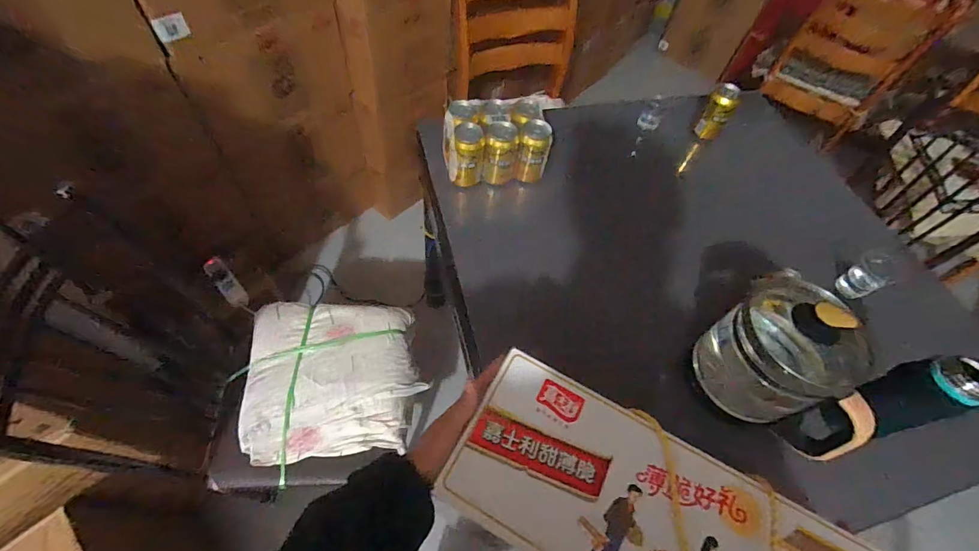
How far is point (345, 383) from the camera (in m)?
0.918
